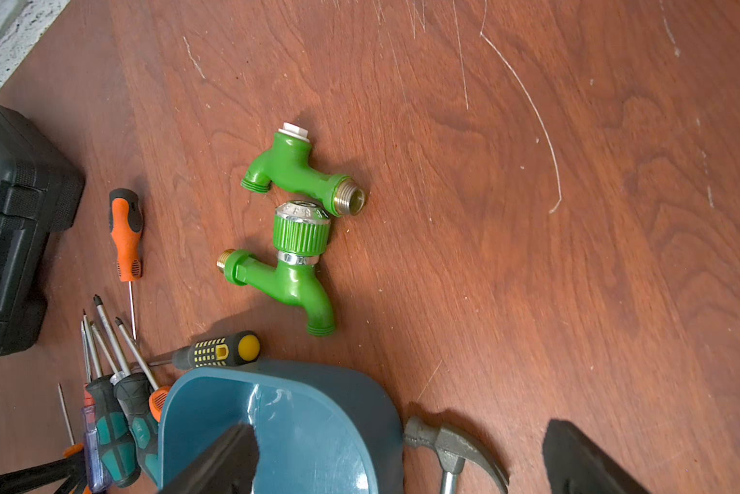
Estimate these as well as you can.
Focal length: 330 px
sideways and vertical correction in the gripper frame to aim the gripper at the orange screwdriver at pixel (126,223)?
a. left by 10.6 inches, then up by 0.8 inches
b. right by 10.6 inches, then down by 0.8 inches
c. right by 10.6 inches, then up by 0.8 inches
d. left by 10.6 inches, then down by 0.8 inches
d
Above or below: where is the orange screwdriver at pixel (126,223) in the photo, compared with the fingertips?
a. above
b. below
a
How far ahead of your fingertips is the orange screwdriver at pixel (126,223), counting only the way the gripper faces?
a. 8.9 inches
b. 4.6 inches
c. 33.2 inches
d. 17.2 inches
a
